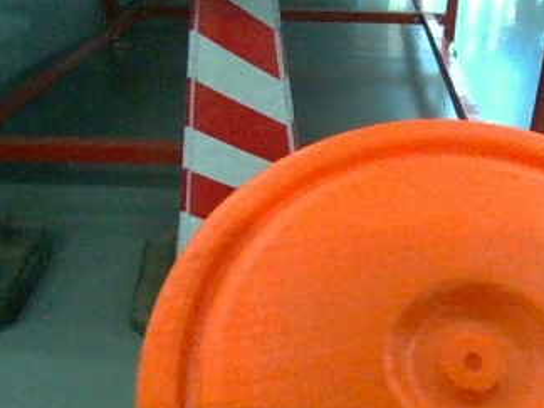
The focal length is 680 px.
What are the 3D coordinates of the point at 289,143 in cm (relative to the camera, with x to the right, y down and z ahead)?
(2.7, -8.7, 100.1)

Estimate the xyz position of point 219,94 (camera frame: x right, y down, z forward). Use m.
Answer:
(-0.072, -0.150, 0.972)

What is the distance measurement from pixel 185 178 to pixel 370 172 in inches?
37.87

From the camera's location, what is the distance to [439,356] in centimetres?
7.1

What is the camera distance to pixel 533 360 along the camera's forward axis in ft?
0.23

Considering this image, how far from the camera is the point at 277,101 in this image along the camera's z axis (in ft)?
3.21

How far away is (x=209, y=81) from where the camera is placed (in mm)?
966

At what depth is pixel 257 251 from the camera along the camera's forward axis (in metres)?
0.07

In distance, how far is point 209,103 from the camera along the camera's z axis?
0.97m

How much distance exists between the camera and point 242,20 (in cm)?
94.3

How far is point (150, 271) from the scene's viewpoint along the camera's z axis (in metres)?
1.18

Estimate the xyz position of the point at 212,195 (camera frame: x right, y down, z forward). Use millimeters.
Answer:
(-86, -11, 1015)

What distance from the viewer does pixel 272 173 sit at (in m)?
0.07
